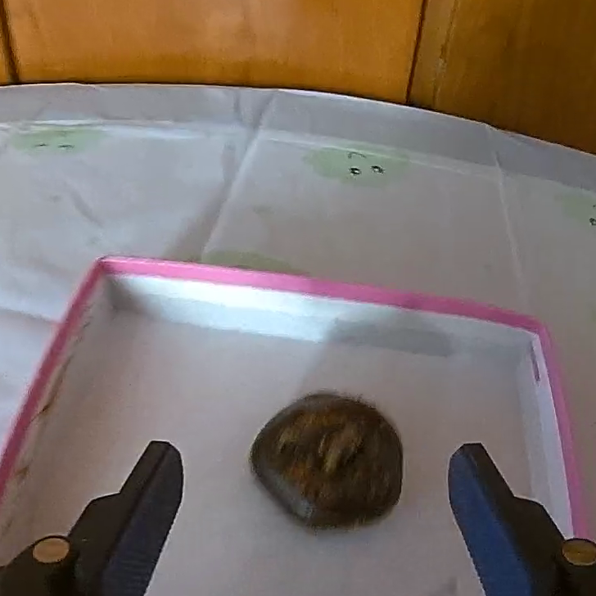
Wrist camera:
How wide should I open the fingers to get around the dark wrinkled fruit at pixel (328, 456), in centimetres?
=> 4.8 centimetres or so.
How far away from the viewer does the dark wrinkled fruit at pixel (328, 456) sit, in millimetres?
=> Estimated at 150 millimetres.
